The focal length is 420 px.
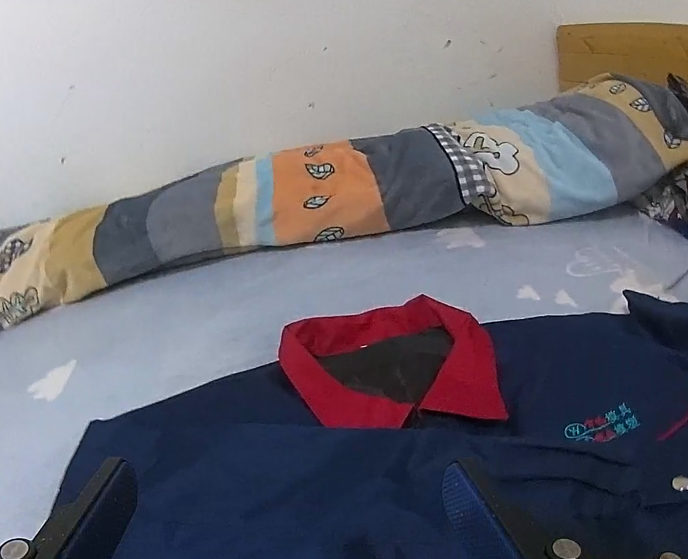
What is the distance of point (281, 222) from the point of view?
2.011 ft

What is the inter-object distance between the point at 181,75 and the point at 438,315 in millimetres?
938

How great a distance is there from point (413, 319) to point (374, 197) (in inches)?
10.62

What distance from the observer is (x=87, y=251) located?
1.975 ft

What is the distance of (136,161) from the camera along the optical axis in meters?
0.996

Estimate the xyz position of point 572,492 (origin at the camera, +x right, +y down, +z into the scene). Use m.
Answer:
(0.151, 0.126, 0.208)

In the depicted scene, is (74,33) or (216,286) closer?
(216,286)

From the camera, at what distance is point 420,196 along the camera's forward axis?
0.594 metres

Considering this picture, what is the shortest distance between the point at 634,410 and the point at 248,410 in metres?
0.310

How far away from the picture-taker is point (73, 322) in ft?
1.834

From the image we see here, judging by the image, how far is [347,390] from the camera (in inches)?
12.15

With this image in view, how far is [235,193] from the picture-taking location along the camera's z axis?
0.622 meters

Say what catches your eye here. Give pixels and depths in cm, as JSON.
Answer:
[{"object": "light blue bed sheet", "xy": [193, 327], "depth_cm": 47.7}, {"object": "red collar", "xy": [396, 380], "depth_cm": 32.0}, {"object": "long patchwork quilt roll", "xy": [295, 212], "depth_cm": 60.9}, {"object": "navy work shirt", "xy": [363, 536], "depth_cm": 19.4}]

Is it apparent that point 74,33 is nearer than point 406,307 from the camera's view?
No

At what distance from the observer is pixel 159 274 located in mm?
657

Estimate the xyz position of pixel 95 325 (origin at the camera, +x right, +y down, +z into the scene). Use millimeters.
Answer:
(-368, 58, 534)

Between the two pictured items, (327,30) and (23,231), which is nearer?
(23,231)

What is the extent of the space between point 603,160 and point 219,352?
2.121 ft
